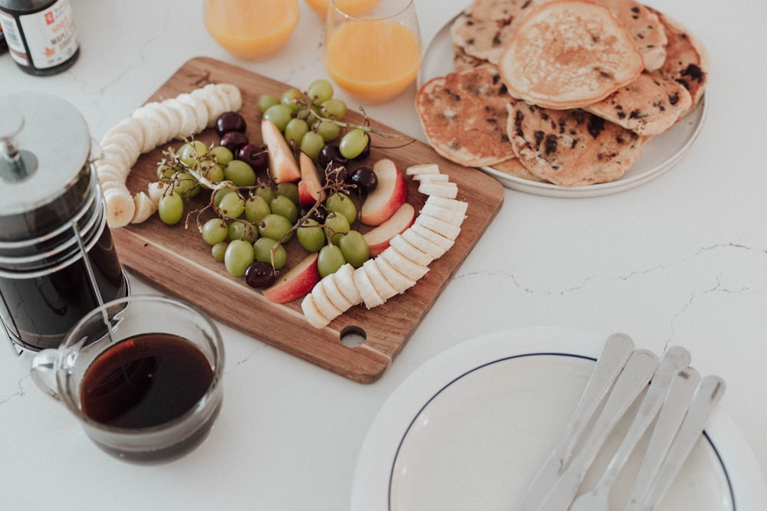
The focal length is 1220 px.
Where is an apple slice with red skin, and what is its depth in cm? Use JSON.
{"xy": [384, 194], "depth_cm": 93.5}
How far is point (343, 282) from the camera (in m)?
0.875
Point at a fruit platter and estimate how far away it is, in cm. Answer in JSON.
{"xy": [299, 263], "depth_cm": 90.9}
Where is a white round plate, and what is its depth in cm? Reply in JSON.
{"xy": [634, 177], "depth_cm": 96.5}
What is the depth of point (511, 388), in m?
0.827
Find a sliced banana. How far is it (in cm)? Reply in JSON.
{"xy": [403, 263], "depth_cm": 89.0}
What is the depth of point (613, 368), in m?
0.806
